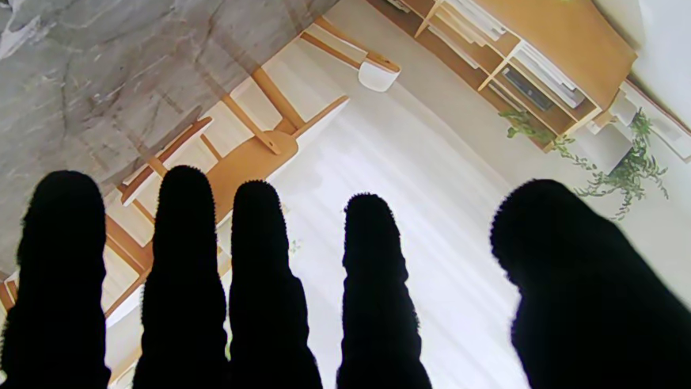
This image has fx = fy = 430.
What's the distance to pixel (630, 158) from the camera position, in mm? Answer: About 610 millimetres
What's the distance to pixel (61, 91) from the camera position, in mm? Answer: About 232 millimetres
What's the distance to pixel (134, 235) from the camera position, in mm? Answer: About 507 millimetres
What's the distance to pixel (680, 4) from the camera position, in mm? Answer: About 709 millimetres
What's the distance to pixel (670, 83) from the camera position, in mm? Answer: About 684 millimetres
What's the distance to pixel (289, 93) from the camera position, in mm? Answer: About 557 millimetres
